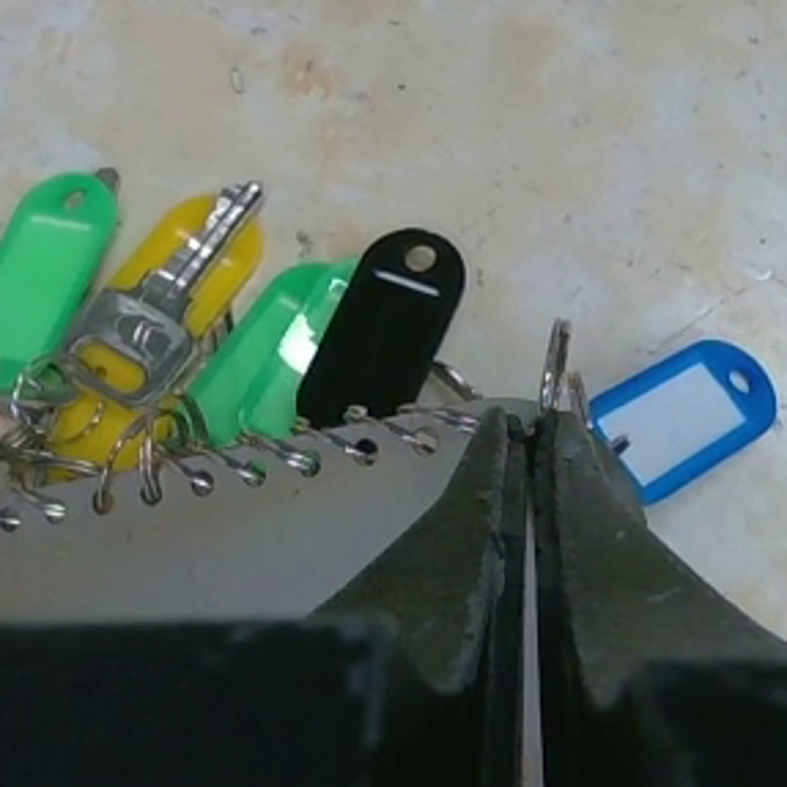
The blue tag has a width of 2.1 cm.
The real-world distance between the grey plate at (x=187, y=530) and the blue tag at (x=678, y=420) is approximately 8.8 cm.
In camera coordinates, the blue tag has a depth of 19.9 cm.
